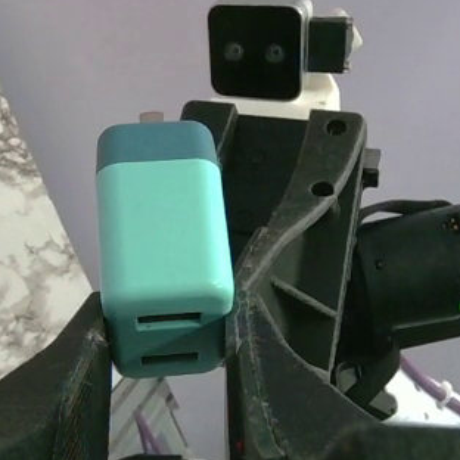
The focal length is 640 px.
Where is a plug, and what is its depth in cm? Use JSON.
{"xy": [161, 235], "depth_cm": 12.7}
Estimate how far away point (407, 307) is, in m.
0.30
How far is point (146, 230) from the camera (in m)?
0.13
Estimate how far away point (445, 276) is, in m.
0.30
